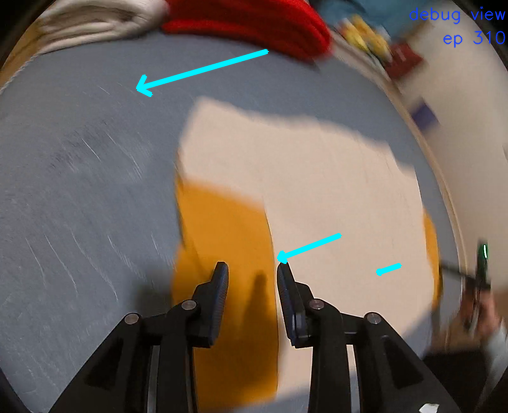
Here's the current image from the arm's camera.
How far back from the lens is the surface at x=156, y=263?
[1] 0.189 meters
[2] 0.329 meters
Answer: 1
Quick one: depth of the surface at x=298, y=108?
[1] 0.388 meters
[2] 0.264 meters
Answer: 1
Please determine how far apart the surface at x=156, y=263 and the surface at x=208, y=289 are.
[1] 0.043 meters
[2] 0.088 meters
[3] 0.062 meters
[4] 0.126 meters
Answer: 4
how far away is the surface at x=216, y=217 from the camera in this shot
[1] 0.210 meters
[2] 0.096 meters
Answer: 1
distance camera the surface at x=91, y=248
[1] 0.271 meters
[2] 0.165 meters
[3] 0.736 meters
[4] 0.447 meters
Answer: 2
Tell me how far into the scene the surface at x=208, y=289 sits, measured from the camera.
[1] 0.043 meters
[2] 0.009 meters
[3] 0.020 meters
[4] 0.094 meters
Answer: 4
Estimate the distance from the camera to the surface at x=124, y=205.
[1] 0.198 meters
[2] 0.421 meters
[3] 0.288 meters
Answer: 1
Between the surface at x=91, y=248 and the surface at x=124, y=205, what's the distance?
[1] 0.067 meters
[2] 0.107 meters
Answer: 1
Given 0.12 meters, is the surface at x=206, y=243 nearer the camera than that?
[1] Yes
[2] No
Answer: 2
